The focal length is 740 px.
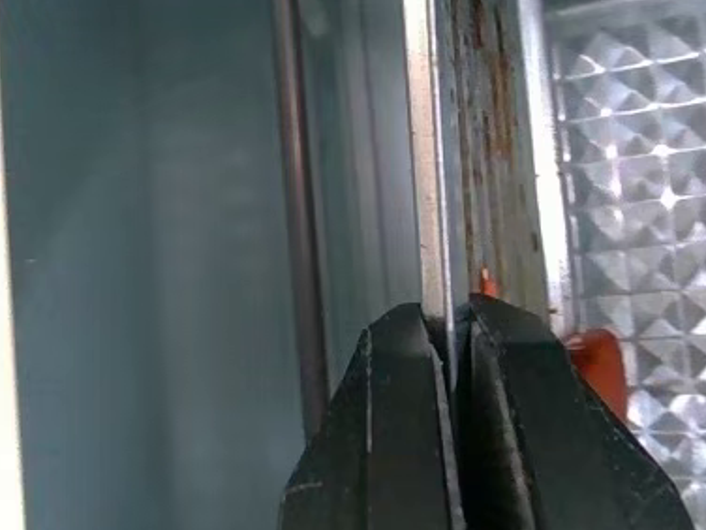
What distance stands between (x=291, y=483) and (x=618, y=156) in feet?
0.77

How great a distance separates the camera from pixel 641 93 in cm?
26.9

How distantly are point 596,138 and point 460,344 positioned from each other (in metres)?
0.21

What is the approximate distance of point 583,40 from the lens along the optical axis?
0.846 feet

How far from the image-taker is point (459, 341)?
0.09 meters

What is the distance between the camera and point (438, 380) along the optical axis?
0.245 ft

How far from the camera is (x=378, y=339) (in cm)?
8.3

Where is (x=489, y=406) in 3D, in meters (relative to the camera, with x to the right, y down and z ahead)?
(0.013, 0.014, 0.072)

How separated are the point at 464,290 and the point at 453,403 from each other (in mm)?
17

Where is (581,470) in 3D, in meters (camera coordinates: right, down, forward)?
(0.020, 0.018, 0.063)

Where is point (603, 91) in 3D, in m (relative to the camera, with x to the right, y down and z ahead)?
(0.092, -0.064, 0.272)

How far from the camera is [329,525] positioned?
6.3 centimetres

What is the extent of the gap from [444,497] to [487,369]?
0.02 meters

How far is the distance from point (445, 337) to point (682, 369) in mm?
210

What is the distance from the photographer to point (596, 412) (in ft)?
0.23

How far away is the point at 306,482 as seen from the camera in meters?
0.07

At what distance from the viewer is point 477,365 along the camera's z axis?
3.07 inches
